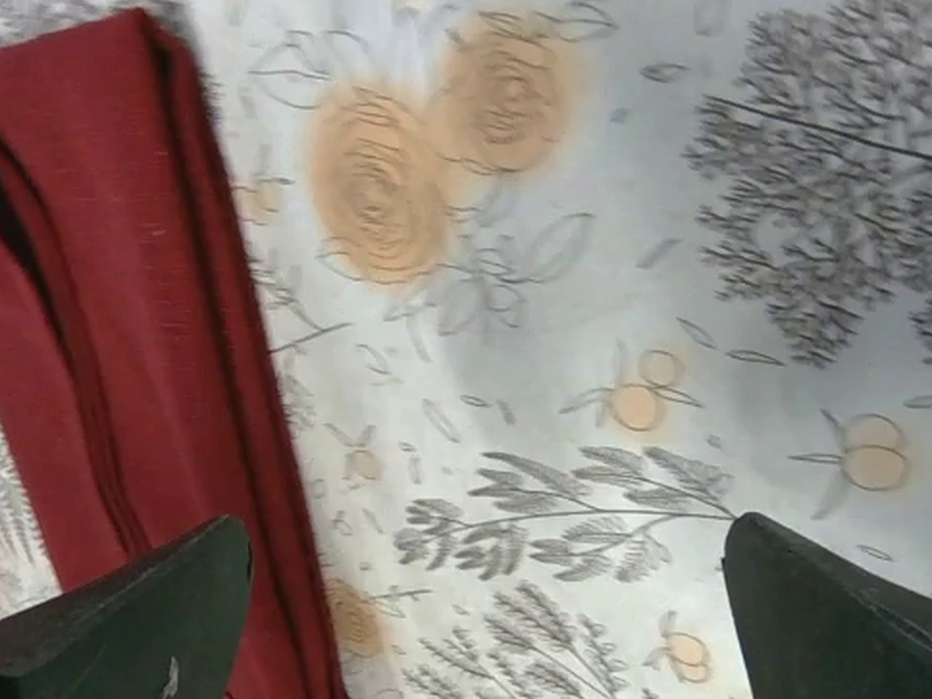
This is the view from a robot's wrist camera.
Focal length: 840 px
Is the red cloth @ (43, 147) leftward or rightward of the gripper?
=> left
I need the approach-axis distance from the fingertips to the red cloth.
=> 5.4 in
